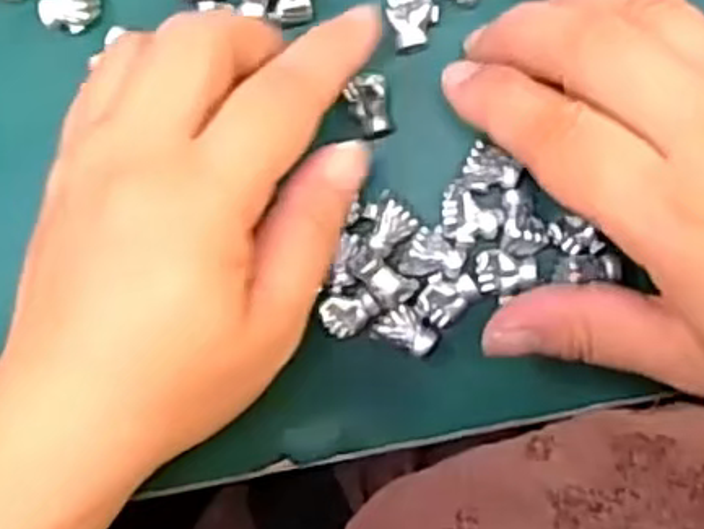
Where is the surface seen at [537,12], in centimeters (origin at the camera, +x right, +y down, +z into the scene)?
(4.8, -6.5, 24.7)

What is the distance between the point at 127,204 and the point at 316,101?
54 millimetres

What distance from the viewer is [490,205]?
27.5cm

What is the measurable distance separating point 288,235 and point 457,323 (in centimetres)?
6.8

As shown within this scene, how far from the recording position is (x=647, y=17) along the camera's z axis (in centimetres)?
23.3

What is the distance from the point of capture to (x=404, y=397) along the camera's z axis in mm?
286

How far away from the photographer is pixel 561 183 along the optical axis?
0.233 meters

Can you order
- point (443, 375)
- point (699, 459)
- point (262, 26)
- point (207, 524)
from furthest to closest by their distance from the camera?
point (207, 524) → point (443, 375) → point (262, 26) → point (699, 459)

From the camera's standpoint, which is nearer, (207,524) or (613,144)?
(613,144)

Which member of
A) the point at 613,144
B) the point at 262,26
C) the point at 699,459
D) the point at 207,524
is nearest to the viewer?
the point at 699,459

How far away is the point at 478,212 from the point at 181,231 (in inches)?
3.75

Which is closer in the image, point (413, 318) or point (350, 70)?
point (350, 70)

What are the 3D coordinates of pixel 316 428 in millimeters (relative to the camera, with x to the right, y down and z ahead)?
(-11, 50, 287)

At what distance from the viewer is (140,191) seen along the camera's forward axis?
8.68 inches

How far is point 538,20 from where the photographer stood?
24.5 centimetres

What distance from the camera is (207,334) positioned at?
0.744 feet

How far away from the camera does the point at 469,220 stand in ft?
0.895

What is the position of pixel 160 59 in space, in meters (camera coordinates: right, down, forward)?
(-0.048, -0.052, 0.235)

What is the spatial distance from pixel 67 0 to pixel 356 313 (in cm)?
13.0

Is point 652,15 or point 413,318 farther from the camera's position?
point 413,318

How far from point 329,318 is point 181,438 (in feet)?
0.193

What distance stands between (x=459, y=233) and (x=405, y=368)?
45 mm

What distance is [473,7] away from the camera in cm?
27.6
